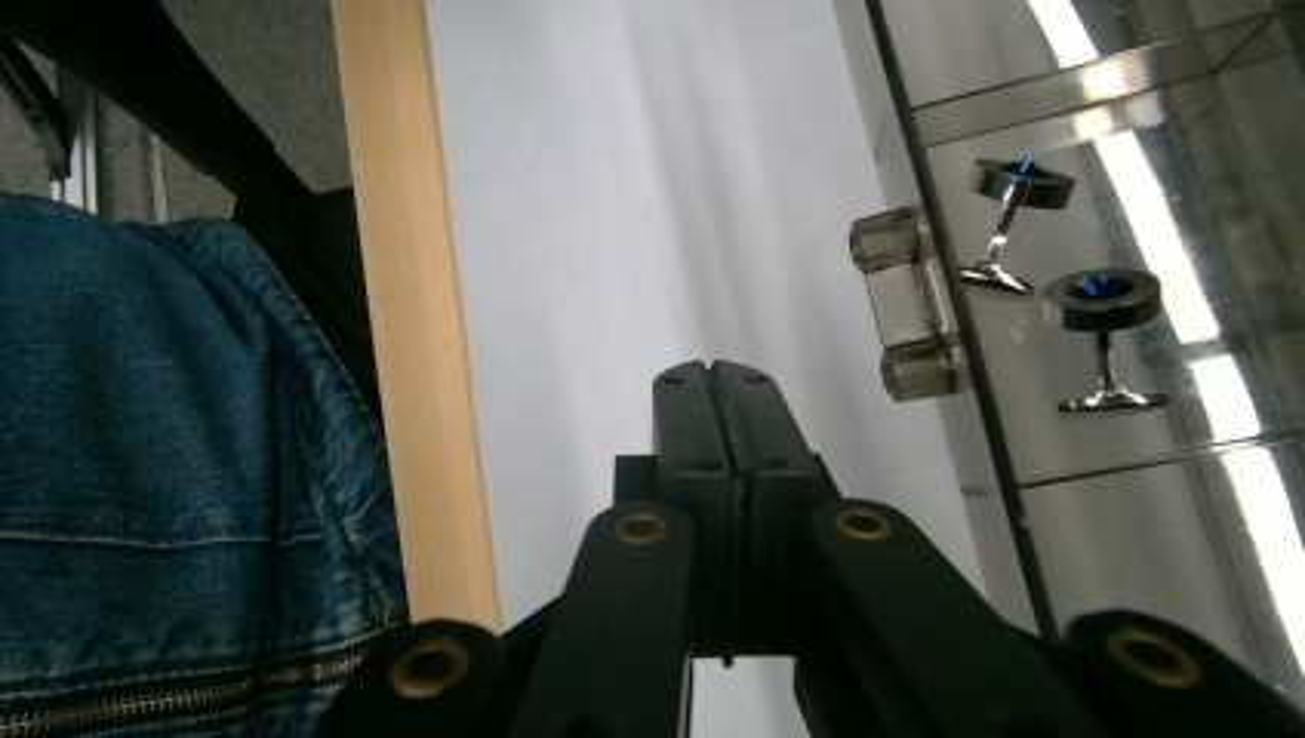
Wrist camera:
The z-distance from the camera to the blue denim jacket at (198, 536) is 9.4 inches.
